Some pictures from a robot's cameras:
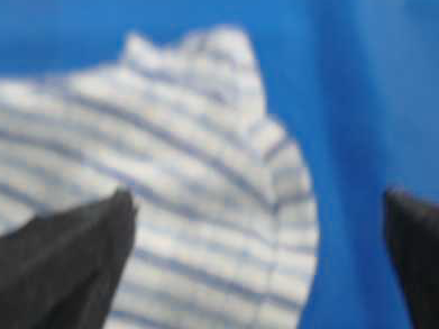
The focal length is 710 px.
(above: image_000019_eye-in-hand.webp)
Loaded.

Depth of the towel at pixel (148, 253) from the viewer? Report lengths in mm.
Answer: 325 millimeters
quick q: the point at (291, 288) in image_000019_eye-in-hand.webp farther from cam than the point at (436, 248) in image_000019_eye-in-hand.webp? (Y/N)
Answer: Y
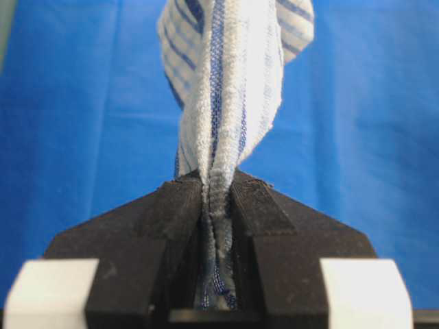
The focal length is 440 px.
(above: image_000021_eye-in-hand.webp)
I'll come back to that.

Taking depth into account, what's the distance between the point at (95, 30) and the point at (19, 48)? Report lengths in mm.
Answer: 116 millimeters
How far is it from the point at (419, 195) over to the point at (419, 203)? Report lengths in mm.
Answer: 11 millimeters
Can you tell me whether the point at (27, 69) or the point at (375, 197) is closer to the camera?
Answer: the point at (375, 197)
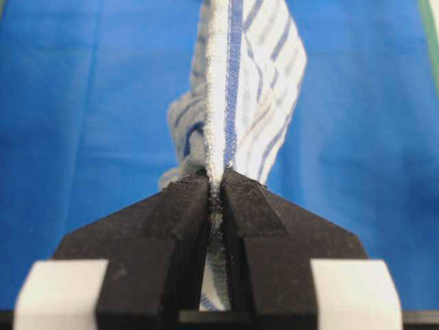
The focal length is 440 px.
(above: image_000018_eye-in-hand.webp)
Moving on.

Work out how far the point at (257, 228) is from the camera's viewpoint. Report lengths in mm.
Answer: 97 millimeters
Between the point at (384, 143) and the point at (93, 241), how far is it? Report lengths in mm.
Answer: 607 millimeters
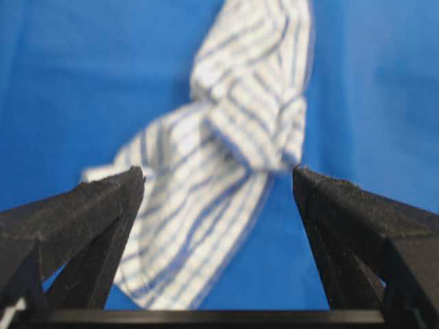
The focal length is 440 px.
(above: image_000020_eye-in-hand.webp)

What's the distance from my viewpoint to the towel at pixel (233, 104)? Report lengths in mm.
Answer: 376 millimeters
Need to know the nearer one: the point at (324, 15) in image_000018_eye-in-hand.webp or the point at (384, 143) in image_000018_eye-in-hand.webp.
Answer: the point at (384, 143) in image_000018_eye-in-hand.webp
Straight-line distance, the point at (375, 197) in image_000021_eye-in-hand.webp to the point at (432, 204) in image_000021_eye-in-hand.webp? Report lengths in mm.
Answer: 486 millimeters
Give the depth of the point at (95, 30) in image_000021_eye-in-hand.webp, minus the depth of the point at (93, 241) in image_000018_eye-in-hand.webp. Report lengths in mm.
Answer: 565 millimeters
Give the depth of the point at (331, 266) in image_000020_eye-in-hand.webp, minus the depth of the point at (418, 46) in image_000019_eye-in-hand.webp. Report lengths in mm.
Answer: -275 millimeters
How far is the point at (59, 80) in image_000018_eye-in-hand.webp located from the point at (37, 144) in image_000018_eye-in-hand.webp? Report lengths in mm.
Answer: 113 millimeters
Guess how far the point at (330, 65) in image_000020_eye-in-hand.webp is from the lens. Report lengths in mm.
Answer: 424 millimeters
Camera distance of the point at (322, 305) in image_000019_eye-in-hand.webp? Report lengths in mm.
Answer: 320 millimeters
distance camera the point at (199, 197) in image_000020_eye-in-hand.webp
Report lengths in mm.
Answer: 357 millimeters
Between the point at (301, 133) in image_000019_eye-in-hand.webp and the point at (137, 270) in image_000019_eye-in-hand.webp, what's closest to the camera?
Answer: the point at (137, 270) in image_000019_eye-in-hand.webp
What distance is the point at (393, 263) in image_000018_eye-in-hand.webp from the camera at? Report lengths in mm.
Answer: 554 millimeters
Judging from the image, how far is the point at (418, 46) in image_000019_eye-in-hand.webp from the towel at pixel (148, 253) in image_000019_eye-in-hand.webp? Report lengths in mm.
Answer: 198 millimeters
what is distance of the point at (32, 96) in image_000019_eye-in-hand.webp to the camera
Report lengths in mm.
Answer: 363 millimeters
